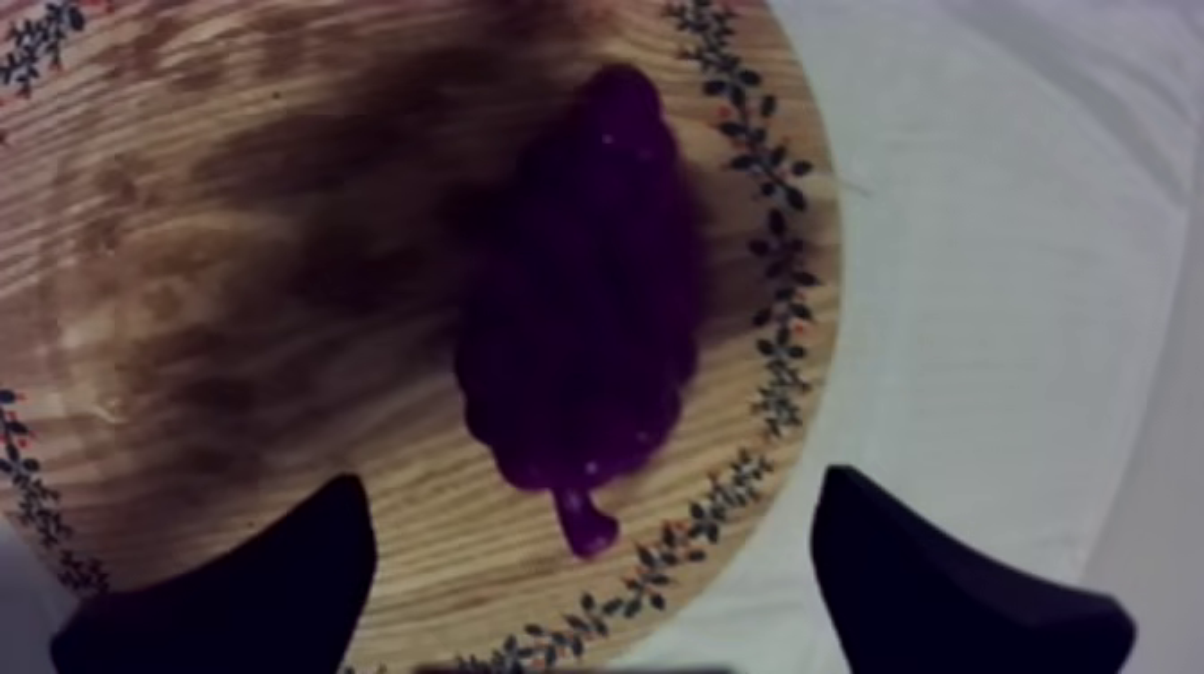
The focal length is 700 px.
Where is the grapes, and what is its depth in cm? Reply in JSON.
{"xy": [583, 323], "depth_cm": 16.5}
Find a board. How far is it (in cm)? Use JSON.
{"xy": [235, 269], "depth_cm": 17.7}
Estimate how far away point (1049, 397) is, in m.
0.28
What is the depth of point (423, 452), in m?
0.21
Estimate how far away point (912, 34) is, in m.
0.20
